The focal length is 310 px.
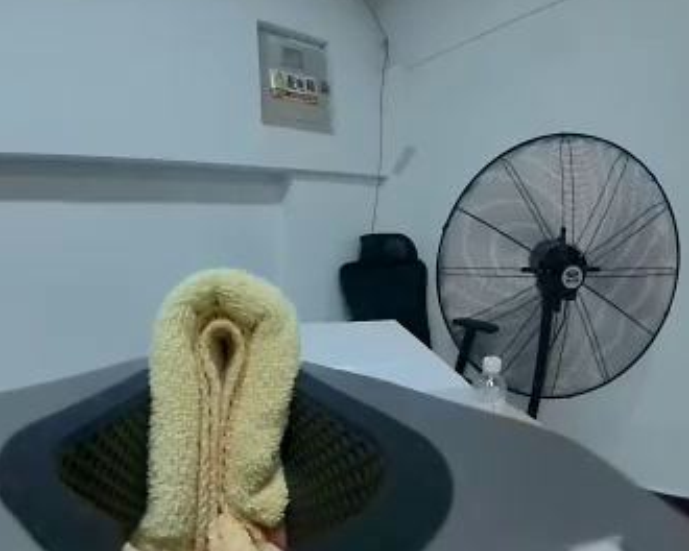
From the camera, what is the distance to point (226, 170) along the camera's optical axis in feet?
4.307

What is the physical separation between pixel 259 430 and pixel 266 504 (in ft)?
0.089

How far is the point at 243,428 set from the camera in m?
0.084

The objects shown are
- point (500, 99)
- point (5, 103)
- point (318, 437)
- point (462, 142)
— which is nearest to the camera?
point (318, 437)

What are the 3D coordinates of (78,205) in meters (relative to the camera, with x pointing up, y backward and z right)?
(0.242, -0.914, -1.016)

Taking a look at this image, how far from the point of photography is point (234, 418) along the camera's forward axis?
8.5cm

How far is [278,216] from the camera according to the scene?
156.8 cm

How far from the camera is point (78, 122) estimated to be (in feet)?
2.475

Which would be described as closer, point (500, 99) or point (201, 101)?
point (201, 101)

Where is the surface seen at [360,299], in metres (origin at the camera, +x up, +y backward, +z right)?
(-0.122, -1.686, 0.081)

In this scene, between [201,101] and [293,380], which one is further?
[201,101]

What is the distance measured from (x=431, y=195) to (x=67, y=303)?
1854 mm

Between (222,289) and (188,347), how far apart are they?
0.019 metres

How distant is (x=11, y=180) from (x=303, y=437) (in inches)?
55.23

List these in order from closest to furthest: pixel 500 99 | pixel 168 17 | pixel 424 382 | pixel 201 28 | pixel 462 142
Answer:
pixel 424 382, pixel 168 17, pixel 201 28, pixel 500 99, pixel 462 142

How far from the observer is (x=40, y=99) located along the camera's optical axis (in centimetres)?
63.9

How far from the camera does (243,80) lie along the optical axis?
1.188 meters

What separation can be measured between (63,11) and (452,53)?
1887 mm

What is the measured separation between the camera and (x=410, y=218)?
190.7cm

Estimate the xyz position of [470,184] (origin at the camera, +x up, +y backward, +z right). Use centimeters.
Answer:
(26.5, -99.6, 40.3)

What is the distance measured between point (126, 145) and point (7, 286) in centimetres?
74.8

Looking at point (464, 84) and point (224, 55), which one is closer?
point (224, 55)

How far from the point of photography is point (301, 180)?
1.525 meters
